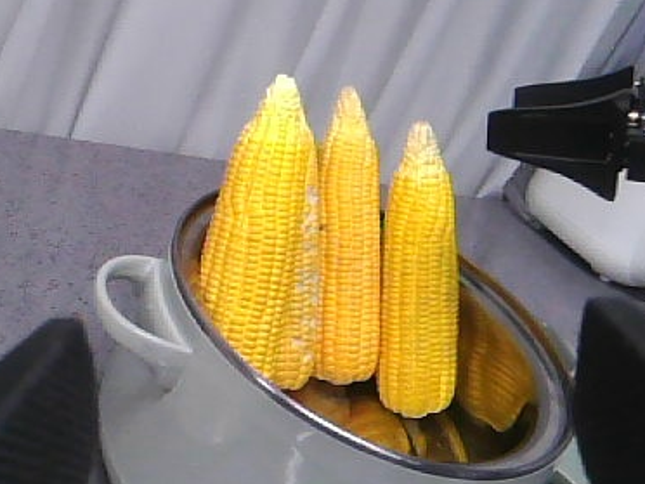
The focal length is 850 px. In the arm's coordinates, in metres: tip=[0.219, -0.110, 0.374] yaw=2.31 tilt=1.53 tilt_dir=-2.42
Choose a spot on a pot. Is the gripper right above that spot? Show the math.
Pot: pixel (233, 465)
Spot straight below the gripper: below the picture
Error right in the picture ≈ 0.049 m
Error up in the picture ≈ 0.192 m
Picture right, in the arm's axes = (cos(yaw), sin(yaw)) = (cos(2.31), sin(2.31)) = (-0.674, 0.739)
Picture up, in the arm's axes = (-sin(yaw), cos(yaw)) = (-0.739, -0.674)
Move = error right * picture right + error up * picture up = 0.049 * (-0.674, 0.739) + 0.192 * (-0.739, -0.674) = (-0.175, -0.093) m
Goal = tip + move = (0.219, -0.110) + (-0.175, -0.093) = (0.044, -0.203) m
Length of the move = sqrt((-0.175)^2 + (-0.093)^2) = 0.198 m
Lined up (within 0.02 m)? 0.198 >= 0.02, so no
